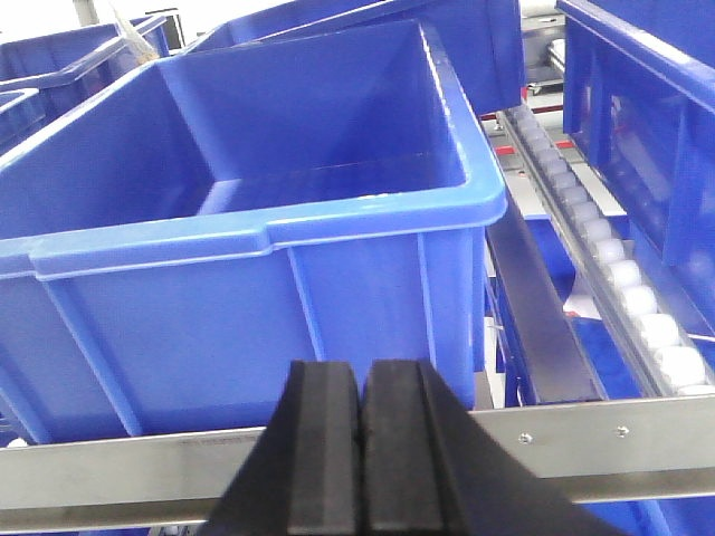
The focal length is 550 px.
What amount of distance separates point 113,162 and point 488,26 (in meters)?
0.475

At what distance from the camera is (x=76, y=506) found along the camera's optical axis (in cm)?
42.1

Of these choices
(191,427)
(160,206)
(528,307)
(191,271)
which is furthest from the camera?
(160,206)

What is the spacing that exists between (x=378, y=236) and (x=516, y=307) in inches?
7.45

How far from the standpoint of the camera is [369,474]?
81 millimetres

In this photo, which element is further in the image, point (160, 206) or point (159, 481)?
point (160, 206)

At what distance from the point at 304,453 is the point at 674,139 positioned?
0.420 meters

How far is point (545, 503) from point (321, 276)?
0.771ft

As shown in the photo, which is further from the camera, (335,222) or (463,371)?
(463,371)

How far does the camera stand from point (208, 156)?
0.747m

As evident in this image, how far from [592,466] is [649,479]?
46 mm

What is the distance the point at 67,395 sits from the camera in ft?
1.189

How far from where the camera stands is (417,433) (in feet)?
0.294

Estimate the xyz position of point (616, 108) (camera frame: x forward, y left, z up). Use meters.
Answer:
(0.532, -0.244, 0.134)

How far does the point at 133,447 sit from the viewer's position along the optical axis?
0.375m

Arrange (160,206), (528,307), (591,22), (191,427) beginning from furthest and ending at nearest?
(160,206) → (591,22) → (528,307) → (191,427)

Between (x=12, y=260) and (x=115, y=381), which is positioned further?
(x=115, y=381)

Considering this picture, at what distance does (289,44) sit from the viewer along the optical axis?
2.188 feet

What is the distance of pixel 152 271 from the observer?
0.984ft

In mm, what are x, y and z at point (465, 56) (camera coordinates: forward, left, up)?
(720, -138, 250)

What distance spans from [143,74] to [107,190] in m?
0.179

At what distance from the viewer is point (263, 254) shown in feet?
0.908

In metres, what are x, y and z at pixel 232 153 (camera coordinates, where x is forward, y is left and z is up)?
(0.743, 0.169, 0.129)
